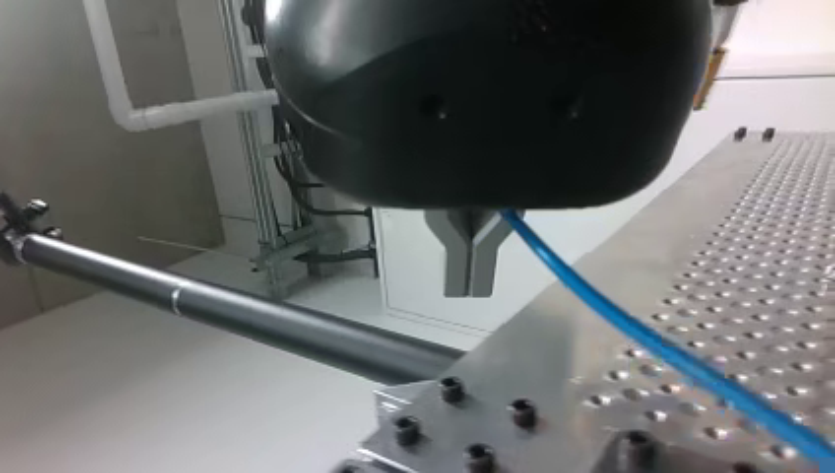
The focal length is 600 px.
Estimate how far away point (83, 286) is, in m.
2.207
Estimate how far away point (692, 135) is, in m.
1.189
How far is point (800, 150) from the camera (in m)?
0.615
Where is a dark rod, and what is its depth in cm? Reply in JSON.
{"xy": [392, 359], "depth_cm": 32.9}
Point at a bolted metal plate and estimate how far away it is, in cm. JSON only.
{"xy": [713, 267], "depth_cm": 34.3}
